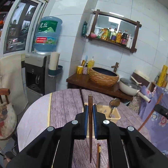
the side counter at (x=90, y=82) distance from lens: 90 cm
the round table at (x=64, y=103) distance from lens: 50 cm
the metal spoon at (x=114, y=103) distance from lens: 28 cm
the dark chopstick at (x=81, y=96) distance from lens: 62 cm
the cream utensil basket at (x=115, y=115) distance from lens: 28 cm
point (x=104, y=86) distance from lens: 88 cm
